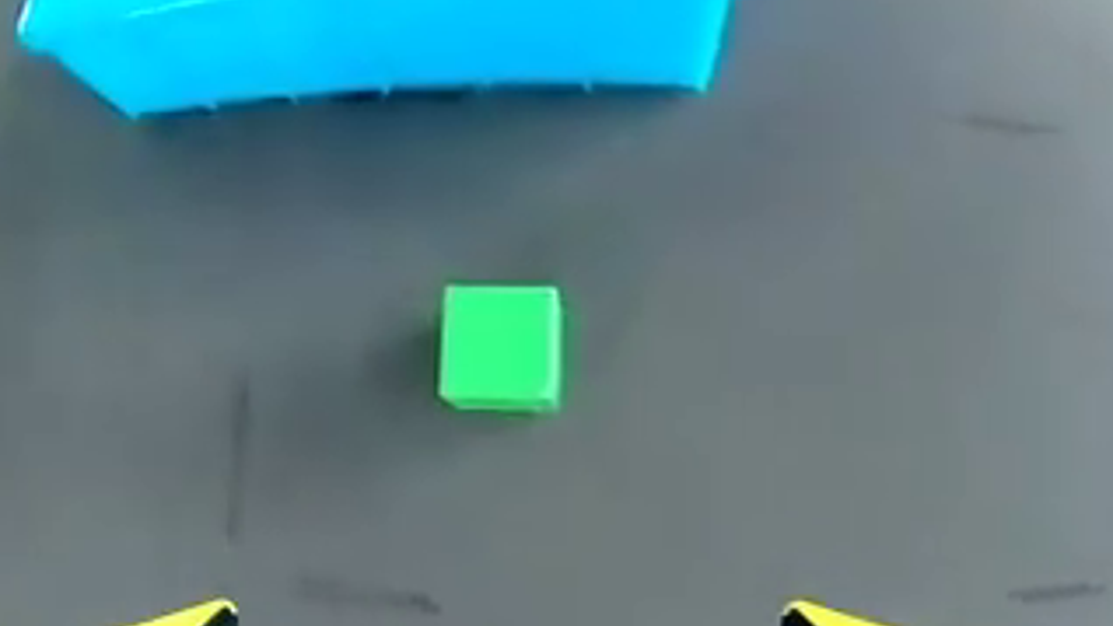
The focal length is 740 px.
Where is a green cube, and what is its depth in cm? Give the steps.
Position in the image: (498, 330)
Edges: (500, 288), (500, 410)
Span in pixels = 410 - 288 = 122 px
Physical span ≈ 3.2 cm
Depth = focal length × physical span / span in pixels = 740 × 3.2 / 122 = 19.4 cm
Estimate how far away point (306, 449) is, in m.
0.22
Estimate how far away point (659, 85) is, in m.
0.23
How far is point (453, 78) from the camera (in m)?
0.23
